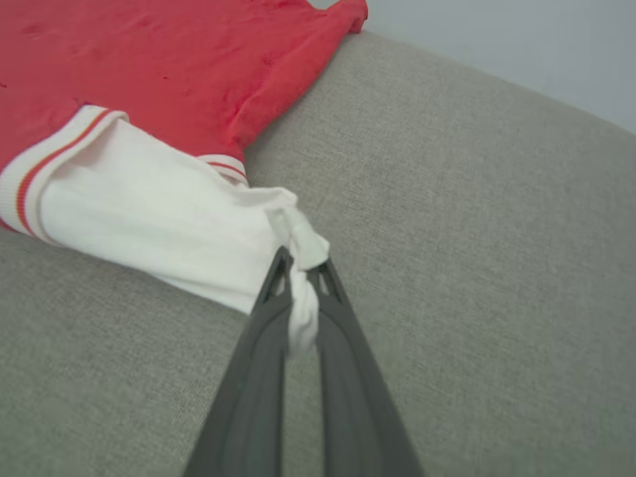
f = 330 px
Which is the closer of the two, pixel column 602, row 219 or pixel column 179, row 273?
It's pixel column 179, row 273.
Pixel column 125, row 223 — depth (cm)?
11 cm or so.
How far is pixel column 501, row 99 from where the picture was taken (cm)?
Approximately 30 cm.
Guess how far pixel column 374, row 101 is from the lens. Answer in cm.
About 26 cm from the camera.
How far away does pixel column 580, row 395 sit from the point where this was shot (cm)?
Its depth is about 17 cm.
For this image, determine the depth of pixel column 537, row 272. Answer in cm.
I'd say 20 cm.
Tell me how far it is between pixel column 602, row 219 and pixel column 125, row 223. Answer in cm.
Roughly 31 cm.
